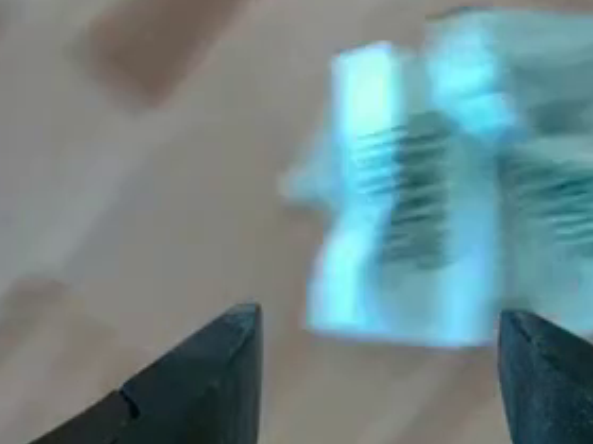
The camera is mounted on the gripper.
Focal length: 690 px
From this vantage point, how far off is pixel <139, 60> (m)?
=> 0.142 meters.
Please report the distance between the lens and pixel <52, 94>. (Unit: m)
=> 0.140 meters.
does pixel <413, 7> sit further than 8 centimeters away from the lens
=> Yes.
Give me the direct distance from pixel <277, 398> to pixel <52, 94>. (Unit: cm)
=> 8.1 centimeters.
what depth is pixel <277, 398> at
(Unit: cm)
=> 15.6 centimeters.
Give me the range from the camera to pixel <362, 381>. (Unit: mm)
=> 159 millimeters.
